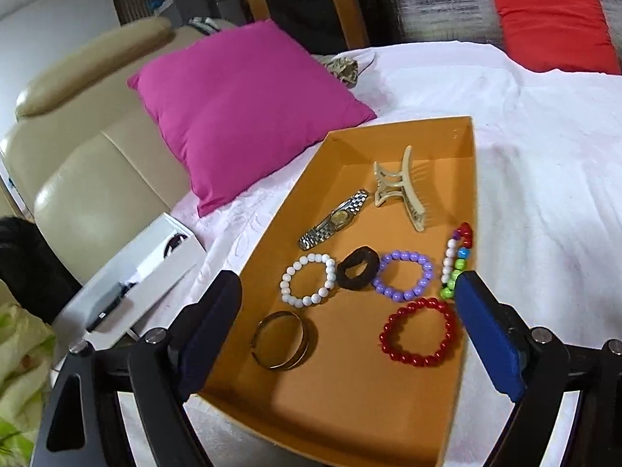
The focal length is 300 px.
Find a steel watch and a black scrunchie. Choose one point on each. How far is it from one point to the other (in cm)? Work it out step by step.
Steel watch: pixel (334, 219), depth ≈ 34.9 cm
Black scrunchie: pixel (357, 268), depth ≈ 29.3 cm
Difference across the image ≈ 5.0 cm
Depth difference = 34.9 - 29.3 = 5.6 cm
Straight-line distance = √(difference across the image² + depth difference²) = √(5.0² + 5.6²) = 7.5 cm
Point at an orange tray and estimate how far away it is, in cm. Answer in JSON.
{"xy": [346, 410], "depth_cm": 18.8}
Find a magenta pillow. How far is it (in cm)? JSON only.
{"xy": [244, 107], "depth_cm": 48.3}
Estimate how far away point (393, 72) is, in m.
0.672
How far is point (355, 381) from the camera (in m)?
0.205
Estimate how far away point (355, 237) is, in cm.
32.7
